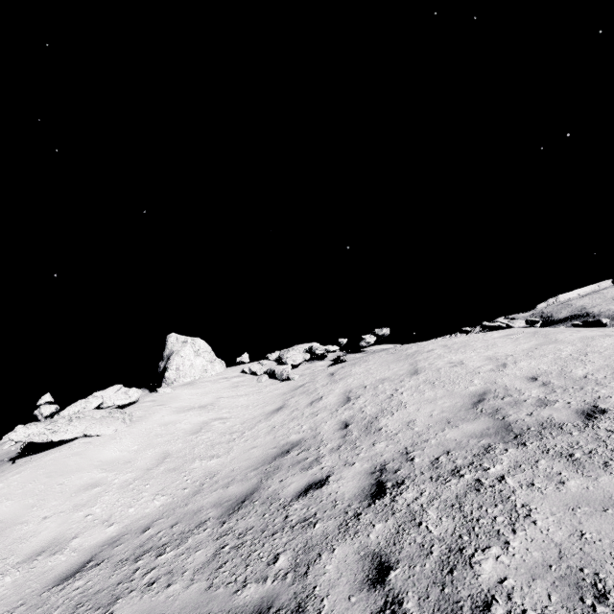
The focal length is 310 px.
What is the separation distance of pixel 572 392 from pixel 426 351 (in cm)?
513

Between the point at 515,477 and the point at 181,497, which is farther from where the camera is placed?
the point at 181,497

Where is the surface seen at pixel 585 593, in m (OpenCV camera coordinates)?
(1.76, 1.81, 1.94)

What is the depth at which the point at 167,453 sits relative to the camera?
716 cm

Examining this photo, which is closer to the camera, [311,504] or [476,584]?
[476,584]

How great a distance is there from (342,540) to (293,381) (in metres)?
8.75

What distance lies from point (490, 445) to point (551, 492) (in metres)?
1.31

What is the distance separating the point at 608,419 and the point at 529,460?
4.86 feet

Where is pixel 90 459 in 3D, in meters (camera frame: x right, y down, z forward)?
(-4.95, 3.48, 7.02)

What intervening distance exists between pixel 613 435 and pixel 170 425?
9327 mm

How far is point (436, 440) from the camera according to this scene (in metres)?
4.91

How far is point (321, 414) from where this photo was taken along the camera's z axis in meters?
7.66

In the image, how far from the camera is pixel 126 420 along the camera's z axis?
912cm

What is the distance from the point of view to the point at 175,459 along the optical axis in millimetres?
6891

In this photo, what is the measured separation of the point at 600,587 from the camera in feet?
6.39

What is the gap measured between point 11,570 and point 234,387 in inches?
324

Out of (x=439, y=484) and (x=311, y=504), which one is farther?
(x=311, y=504)

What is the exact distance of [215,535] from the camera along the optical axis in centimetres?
391

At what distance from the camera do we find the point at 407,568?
2.53m

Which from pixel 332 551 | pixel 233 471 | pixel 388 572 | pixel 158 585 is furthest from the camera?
pixel 233 471

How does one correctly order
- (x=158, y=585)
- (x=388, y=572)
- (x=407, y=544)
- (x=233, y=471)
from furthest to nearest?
1. (x=233, y=471)
2. (x=158, y=585)
3. (x=407, y=544)
4. (x=388, y=572)

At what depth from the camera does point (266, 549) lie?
10.9 feet

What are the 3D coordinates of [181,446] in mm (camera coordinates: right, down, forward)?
(-3049, 3399, 7477)
